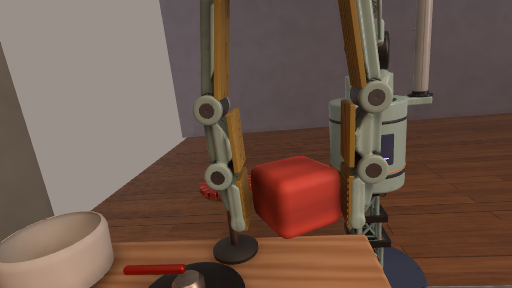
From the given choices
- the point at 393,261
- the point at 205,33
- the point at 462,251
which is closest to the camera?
the point at 205,33

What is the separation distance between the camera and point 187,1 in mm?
5089

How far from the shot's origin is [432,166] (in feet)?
10.16

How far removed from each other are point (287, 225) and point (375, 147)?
0.08m

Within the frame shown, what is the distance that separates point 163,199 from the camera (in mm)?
2956

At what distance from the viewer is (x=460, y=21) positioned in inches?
188.42

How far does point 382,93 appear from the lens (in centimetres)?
18.1

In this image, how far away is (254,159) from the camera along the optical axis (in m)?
3.95

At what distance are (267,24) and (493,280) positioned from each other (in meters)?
4.68

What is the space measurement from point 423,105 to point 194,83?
4272mm

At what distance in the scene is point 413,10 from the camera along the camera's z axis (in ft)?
15.77

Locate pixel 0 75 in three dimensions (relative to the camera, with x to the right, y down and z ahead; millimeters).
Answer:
(-1616, -433, 1801)

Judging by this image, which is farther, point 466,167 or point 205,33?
point 466,167

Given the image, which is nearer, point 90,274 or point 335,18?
point 90,274

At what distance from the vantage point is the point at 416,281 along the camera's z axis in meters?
1.24

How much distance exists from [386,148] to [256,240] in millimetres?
614

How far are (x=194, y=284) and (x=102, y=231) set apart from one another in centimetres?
27.3

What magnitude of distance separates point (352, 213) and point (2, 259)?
0.77 meters

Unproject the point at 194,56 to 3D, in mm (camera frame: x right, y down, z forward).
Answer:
(-1152, -1639, 5333)

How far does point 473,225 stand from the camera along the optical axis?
2.01m

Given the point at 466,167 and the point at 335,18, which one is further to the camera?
the point at 335,18

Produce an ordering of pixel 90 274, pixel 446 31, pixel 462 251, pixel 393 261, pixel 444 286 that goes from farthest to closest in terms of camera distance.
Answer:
pixel 446 31
pixel 462 251
pixel 444 286
pixel 393 261
pixel 90 274

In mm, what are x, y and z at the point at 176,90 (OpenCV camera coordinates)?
(-1546, -1040, 5536)
